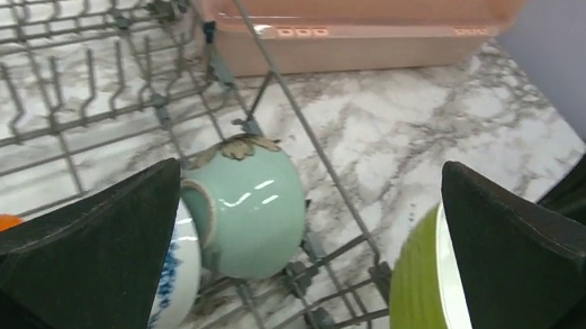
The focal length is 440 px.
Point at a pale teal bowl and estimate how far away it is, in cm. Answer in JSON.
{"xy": [242, 191], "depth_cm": 32.0}
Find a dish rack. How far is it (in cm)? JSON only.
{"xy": [92, 82], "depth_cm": 44.2}
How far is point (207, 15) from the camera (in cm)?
42.0
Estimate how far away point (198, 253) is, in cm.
29.5
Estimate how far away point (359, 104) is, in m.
0.58
